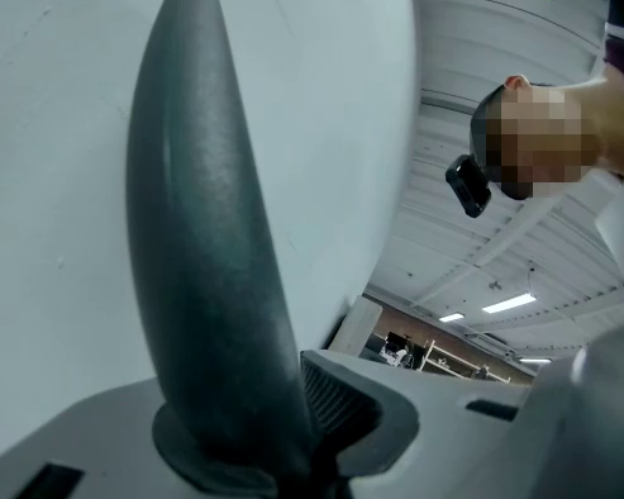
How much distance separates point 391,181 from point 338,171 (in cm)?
73.6

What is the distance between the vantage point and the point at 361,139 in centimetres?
37.0

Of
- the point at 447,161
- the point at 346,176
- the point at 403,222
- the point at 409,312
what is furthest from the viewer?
the point at 409,312

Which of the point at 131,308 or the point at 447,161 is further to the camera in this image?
the point at 447,161

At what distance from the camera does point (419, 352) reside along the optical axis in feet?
15.318

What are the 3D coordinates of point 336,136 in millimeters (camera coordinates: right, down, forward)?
(39, -170, 270)

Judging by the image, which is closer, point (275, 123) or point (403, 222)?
point (275, 123)

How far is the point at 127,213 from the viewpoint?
8.2 centimetres

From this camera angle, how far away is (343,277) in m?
0.694

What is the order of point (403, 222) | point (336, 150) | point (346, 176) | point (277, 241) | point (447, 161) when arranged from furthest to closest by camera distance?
1. point (403, 222)
2. point (447, 161)
3. point (346, 176)
4. point (336, 150)
5. point (277, 241)

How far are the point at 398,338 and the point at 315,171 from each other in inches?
235.15

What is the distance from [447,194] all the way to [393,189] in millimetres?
1516

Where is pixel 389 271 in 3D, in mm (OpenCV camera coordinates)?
(1869, 516, 4513)

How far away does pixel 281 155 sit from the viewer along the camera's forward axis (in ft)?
0.603

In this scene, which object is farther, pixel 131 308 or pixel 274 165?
pixel 274 165

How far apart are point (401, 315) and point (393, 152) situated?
5.763 meters

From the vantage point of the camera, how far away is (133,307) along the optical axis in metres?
0.096

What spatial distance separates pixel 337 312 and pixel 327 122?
78.2 cm

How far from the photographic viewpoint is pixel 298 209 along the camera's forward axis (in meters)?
0.251

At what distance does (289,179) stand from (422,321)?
6.415 metres

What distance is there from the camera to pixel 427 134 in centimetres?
157.9

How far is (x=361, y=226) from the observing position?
63.8cm

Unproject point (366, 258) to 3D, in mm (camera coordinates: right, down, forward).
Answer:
(303, 51, 1057)
